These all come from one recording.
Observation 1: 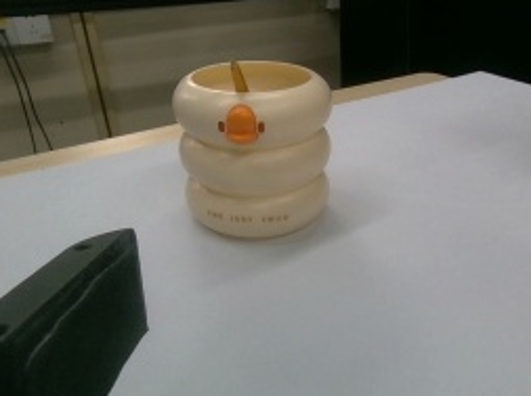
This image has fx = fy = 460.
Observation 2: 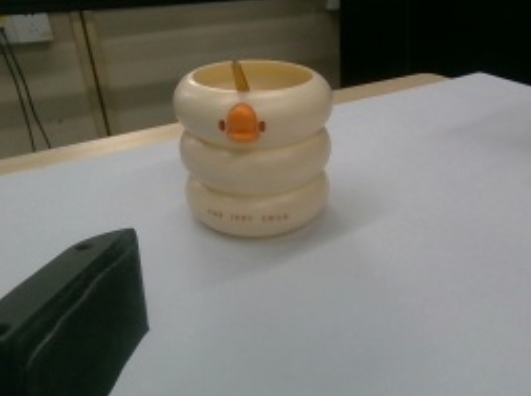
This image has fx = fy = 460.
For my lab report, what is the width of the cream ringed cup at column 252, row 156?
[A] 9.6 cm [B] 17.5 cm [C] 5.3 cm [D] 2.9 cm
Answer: [A] 9.6 cm
